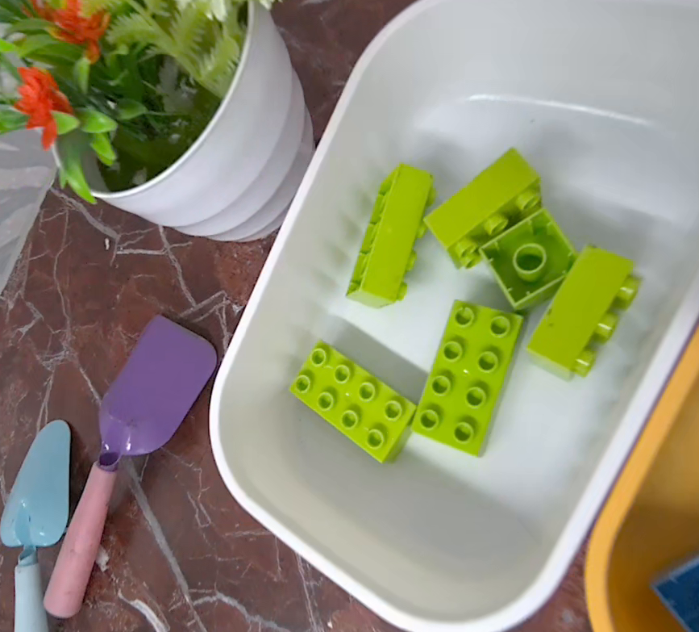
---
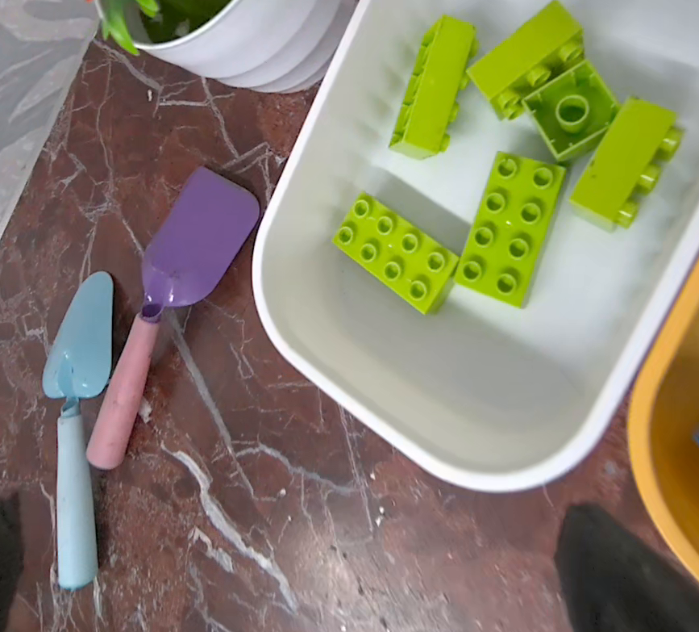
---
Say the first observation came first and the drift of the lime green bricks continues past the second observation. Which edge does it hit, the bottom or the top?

The top

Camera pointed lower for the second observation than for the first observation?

Yes

